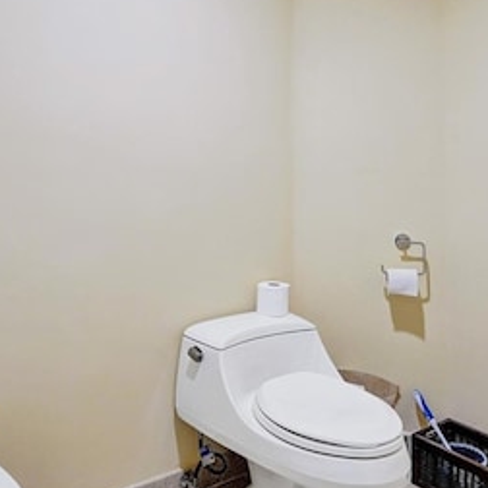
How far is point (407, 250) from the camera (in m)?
2.139
